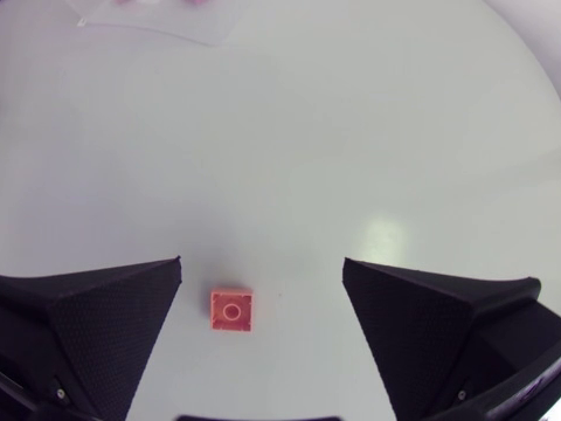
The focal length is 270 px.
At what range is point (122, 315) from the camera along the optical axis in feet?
0.20

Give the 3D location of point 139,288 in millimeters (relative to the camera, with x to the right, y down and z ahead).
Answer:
(-42, 24, 70)

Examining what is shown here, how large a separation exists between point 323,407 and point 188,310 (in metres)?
0.16

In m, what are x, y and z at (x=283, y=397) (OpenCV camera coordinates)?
(0.005, 0.173, 0.203)

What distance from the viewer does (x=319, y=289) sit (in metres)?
0.21

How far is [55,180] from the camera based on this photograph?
7.99 inches

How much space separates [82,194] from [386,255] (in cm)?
29.0

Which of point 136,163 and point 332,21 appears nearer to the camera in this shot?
point 136,163

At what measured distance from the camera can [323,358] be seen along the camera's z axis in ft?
0.69

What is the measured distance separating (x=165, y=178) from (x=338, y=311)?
18.8 cm

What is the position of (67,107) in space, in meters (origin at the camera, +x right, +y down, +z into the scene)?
(-0.239, -0.114, 0.210)

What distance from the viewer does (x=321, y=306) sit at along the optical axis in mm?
214

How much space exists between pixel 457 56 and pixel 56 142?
50.6 centimetres

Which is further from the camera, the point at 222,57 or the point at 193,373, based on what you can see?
the point at 222,57

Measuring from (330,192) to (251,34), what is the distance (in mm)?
182

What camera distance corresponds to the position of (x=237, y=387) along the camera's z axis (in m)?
0.20

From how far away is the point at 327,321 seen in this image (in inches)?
8.38

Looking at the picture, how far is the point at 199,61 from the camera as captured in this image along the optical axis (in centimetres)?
22.5

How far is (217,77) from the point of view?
0.738 feet

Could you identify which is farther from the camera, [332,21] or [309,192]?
[332,21]

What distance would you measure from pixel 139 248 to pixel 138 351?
0.525 feet
